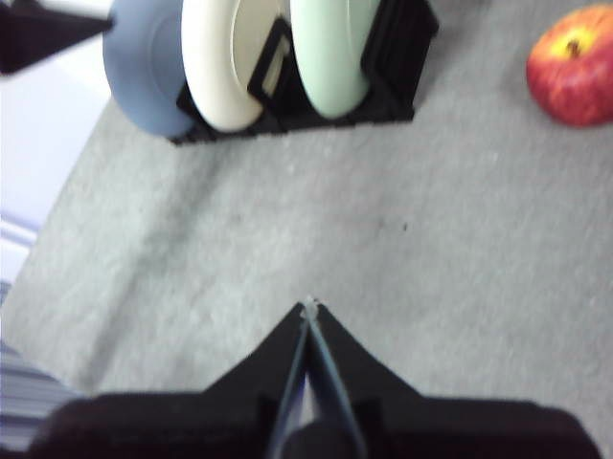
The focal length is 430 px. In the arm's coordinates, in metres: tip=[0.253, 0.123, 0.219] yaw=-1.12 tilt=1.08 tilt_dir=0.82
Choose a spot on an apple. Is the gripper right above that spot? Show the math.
Apple: at (575, 61)
Going straight down, the gripper lands at: (490, 423)
Offset right in the image ≈ 0.115 m
Offset up in the image ≈ 0.191 m
Image right, in the arm's axes = (cos(yaw), sin(yaw)) = (cos(-1.12), sin(-1.12)) = (0.436, -0.900)
Image up, in the arm's axes = (-sin(yaw), cos(yaw)) = (0.900, 0.436)
Move = offset right * image right + offset up * image up = 0.115 * (0.436, -0.900) + 0.191 * (0.900, 0.436) = (0.222, -0.020) m
New position = tip + move = (0.253, 0.123) + (0.222, -0.020) = (0.475, 0.103) m
Distance to move = sqrt(0.222^2 + (-0.020)^2) = 0.223 m
Lined up (within 0.02 m)? 0.223 >= 0.02, so no
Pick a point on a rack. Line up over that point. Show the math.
Rack: at (287, 86)
Going straight down, the gripper lands at: (490, 423)
Offset right in the image ≈ -0.147 m
Offset up in the image ≈ 0.387 m
Image right, in the arm's axes = (cos(yaw), sin(yaw)) = (cos(-1.12), sin(-1.12)) = (0.436, -0.900)
Image up, in the arm's axes = (-sin(yaw), cos(yaw)) = (0.900, 0.436)
Move = offset right * image right + offset up * image up = -0.147 * (0.436, -0.900) + 0.387 * (0.900, 0.436) = (0.284, 0.301) m
New position = tip + move = (0.253, 0.123) + (0.284, 0.301) = (0.537, 0.424) m
Distance to move = sqrt(0.284^2 + 0.301^2) = 0.414 m
Lined up before the move (within 0.02 m)? 0.414 >= 0.02, so no
